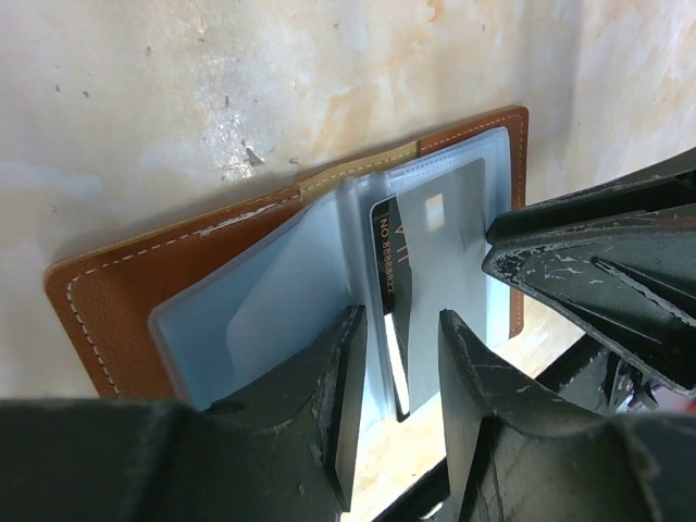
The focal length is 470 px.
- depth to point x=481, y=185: 162 mm
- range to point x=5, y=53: 85 mm
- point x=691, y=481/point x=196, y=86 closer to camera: Point x=691, y=481
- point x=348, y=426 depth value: 113 mm
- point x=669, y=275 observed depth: 136 mm
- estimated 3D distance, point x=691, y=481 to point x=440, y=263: 135 mm
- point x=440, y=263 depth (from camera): 161 mm
